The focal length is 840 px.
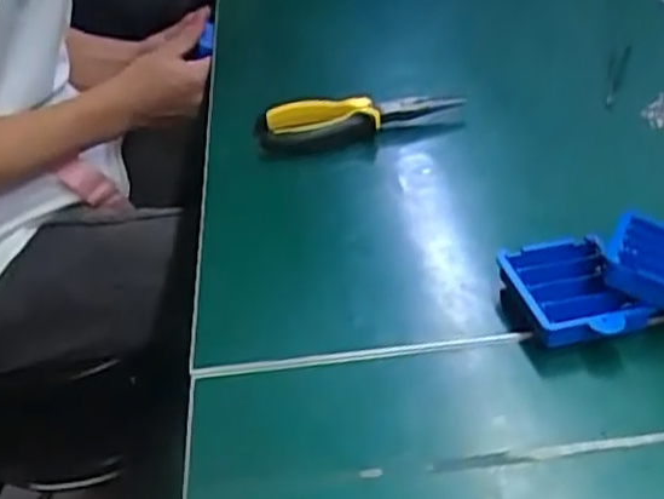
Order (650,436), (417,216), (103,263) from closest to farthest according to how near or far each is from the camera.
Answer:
(650,436)
(417,216)
(103,263)

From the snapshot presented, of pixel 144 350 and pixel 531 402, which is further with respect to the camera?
pixel 144 350

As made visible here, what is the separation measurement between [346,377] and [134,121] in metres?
0.478

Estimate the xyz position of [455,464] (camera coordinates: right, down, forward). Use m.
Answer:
(0.056, 0.098, 0.385)

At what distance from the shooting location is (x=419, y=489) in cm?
37.5

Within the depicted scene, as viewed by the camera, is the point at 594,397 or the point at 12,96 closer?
the point at 594,397

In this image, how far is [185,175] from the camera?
985mm

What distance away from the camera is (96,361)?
84.2 centimetres

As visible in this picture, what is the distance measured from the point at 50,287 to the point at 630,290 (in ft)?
1.810

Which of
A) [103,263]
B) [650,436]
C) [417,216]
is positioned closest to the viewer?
[650,436]

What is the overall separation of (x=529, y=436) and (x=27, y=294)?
0.551 m

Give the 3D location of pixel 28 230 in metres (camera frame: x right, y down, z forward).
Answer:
(-0.290, -0.018, 0.805)

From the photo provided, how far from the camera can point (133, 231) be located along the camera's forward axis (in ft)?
2.605

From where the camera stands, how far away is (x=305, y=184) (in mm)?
623

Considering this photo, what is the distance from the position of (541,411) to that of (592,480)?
44 mm

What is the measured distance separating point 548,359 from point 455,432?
6.9cm

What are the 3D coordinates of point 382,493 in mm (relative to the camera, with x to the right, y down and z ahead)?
(23, 108, 373)

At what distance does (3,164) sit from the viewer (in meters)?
0.819

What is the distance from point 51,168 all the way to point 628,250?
0.574 m

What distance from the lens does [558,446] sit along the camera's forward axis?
0.391 metres

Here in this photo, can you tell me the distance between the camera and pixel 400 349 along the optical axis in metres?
0.452

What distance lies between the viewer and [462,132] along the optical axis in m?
0.665
